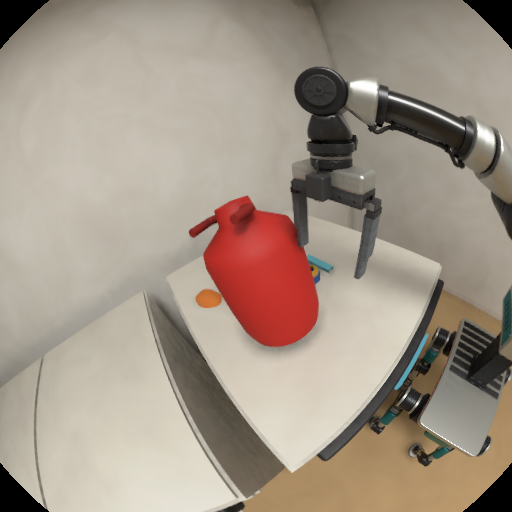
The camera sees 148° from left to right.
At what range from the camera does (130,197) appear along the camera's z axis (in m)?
0.825

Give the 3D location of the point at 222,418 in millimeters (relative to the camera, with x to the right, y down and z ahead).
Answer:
(-132, 643, 592)

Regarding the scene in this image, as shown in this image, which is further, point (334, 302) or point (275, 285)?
point (334, 302)

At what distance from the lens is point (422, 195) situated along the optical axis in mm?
1231

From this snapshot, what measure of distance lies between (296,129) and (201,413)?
1.671 metres

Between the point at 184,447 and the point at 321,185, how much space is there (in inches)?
24.02

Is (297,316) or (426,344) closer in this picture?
(297,316)

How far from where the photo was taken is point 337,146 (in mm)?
209

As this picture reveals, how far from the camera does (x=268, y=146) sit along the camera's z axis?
1.163 meters

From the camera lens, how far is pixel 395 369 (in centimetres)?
36.2

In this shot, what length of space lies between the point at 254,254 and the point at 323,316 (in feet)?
1.079

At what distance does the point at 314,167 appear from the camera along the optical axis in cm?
25.5

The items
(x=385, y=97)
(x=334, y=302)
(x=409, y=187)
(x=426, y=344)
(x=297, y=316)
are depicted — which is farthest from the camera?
(x=409, y=187)

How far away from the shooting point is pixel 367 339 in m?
0.440

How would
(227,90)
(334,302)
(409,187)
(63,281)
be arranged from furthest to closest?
(409,187), (227,90), (63,281), (334,302)

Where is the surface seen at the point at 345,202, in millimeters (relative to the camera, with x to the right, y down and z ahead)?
(122, -73, 246)

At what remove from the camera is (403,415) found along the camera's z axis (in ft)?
2.391

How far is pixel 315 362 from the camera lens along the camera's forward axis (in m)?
0.436

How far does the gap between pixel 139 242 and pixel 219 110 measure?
85.7cm

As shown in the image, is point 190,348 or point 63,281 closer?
point 63,281

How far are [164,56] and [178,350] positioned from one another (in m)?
1.501

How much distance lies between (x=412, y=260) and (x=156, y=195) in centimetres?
121.1

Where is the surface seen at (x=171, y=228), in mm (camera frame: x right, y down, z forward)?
(-464, -151, 1016)
